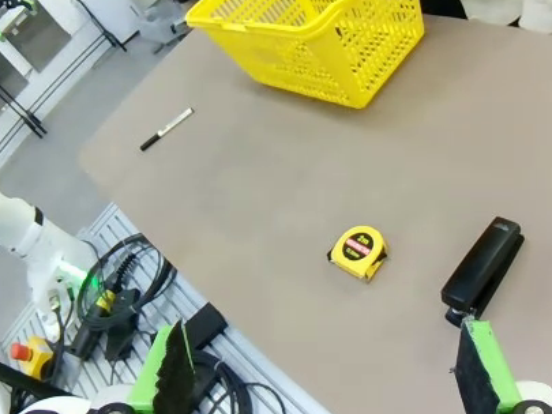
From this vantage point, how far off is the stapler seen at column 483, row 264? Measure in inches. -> 17.8 in.
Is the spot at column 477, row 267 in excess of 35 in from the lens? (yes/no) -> No.
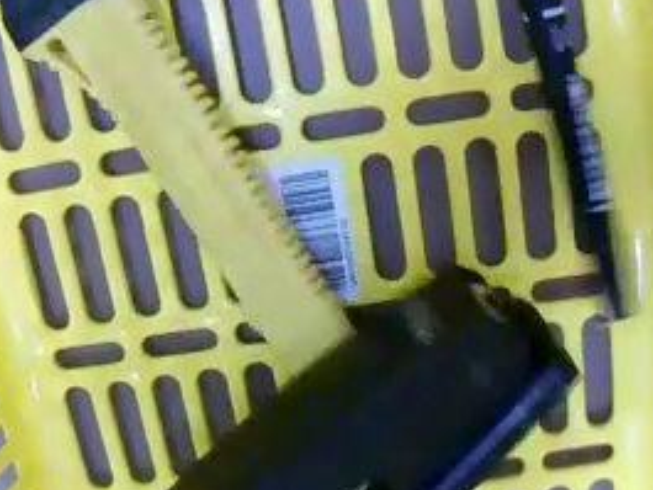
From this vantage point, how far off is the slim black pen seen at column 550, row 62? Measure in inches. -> 8.6 in.
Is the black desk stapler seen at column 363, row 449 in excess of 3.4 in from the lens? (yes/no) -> Yes.
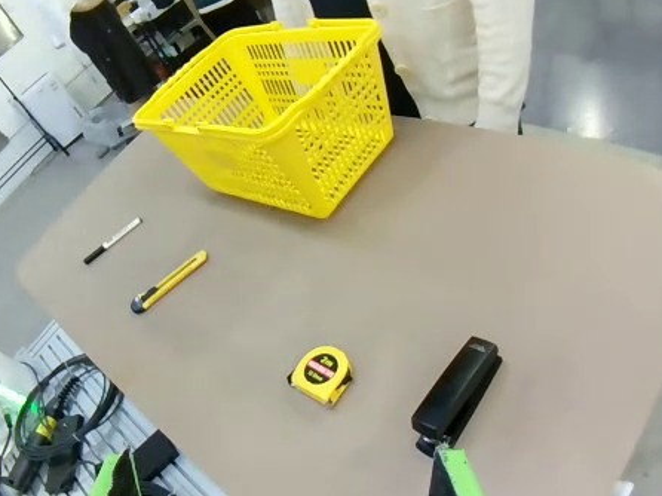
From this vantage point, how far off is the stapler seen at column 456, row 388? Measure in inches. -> 18.4 in.
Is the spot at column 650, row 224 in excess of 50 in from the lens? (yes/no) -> No.
